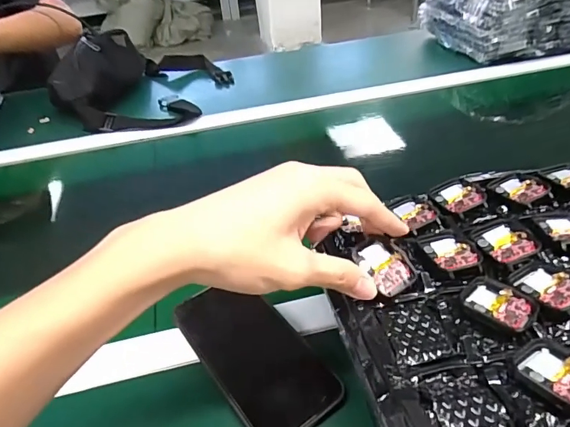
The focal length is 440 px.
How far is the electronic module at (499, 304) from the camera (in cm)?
28.6
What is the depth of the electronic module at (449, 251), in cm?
33.1
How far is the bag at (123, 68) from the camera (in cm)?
83.8
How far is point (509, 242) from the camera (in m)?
0.326
